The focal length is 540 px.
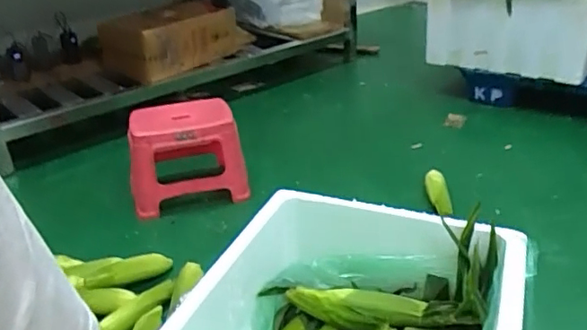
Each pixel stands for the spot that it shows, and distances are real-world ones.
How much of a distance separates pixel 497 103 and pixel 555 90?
23.4cm

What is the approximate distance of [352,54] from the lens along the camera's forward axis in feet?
9.493

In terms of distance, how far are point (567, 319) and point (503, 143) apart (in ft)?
2.835

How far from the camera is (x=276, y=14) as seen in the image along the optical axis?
111.59 inches

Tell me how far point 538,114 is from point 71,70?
6.574 feet

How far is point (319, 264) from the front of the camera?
3.419 feet

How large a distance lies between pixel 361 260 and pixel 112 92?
59.78 inches

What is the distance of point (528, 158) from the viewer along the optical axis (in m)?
1.800

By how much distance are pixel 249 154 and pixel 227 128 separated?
0.389 m

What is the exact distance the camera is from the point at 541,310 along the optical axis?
1196 mm

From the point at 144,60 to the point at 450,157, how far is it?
118.2 cm

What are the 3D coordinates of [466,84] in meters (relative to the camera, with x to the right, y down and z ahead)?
(0.702, -0.327, 2.214)

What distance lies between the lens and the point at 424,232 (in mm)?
968

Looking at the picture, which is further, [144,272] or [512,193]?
[512,193]

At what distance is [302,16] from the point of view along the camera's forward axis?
2.796m

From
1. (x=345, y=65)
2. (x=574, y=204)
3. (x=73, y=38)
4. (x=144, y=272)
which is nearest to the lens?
(x=144, y=272)

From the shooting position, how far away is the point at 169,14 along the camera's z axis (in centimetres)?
230.7

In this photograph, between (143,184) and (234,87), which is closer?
(143,184)

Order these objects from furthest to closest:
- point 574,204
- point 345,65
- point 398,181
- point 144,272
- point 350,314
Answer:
point 345,65 > point 398,181 > point 574,204 > point 144,272 > point 350,314

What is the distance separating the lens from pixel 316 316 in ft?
3.528

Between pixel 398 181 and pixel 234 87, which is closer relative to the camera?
pixel 398 181

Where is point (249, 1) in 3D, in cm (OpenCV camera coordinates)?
(-22.7, -85.5, 284.2)

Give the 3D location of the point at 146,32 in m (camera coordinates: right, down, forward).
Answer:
(-0.560, -0.505, 2.077)
